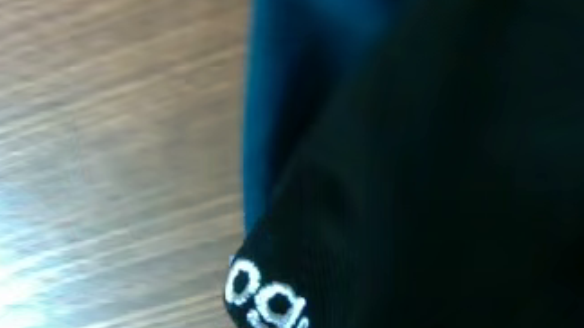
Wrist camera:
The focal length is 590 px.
In camera coordinates, the spot at (45,38) has a depth of 188mm.
Measured from the camera, the spot at (141,246) is 188mm away.
Measured in 3D, the distance from the spot at (83,267) to the spot at (242,100) is 75mm.
The image puts the spot at (83,267) at a depth of 190mm.
distance from the spot at (177,204) to the spot at (141,246) is roughly 18mm
From where the picture was taken, the spot at (177,204) is about 187mm away.
The spot at (365,236) appears at a camera distance of 170mm.
